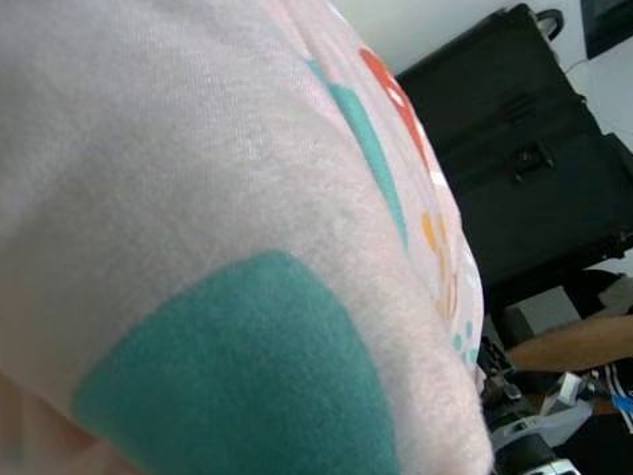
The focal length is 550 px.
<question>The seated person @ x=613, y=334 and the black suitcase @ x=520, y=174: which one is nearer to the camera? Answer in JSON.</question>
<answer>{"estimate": "seated person"}</answer>
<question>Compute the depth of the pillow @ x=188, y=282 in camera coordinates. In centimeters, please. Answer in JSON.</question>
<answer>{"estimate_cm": 6.5}</answer>
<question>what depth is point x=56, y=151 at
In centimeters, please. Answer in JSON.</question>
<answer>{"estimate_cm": 7.0}</answer>
